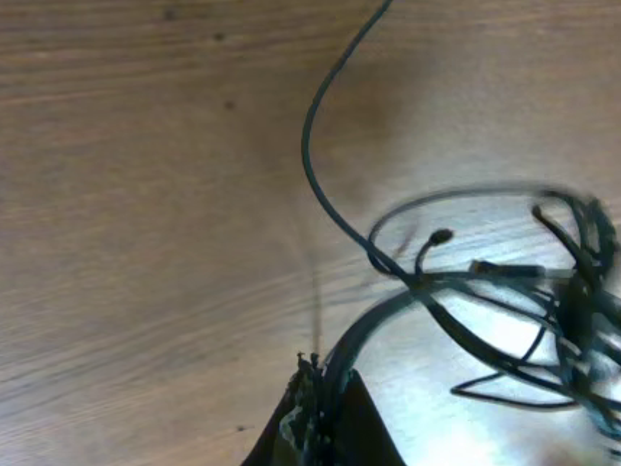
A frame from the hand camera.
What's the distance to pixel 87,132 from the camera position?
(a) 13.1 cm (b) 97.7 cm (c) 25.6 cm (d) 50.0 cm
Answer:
(c)
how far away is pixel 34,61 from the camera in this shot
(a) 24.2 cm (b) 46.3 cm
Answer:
(a)
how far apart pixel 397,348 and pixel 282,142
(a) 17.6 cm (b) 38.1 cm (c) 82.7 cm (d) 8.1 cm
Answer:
(a)
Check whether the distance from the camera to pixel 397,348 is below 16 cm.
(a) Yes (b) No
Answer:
(b)
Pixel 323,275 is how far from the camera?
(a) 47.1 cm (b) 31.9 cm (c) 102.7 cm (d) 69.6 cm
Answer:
(b)
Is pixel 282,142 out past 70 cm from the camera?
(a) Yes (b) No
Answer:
(b)
